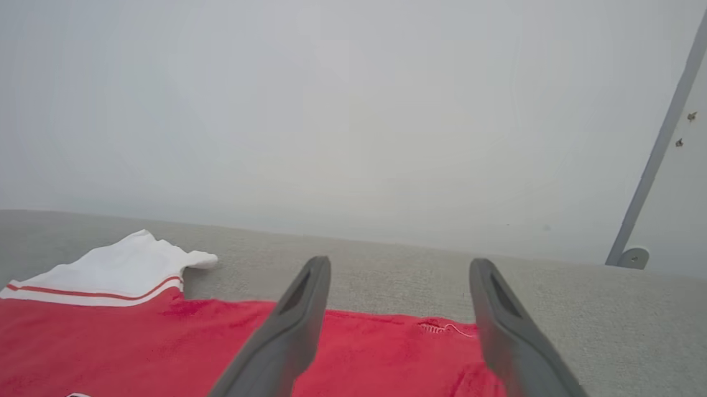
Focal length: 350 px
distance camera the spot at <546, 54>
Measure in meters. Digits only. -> 0.403
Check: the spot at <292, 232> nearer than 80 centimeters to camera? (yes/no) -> Yes.
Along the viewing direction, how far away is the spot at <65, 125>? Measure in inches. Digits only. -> 22.9
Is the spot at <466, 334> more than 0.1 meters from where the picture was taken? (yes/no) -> Yes.
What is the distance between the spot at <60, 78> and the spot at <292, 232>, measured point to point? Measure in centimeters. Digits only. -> 38.3
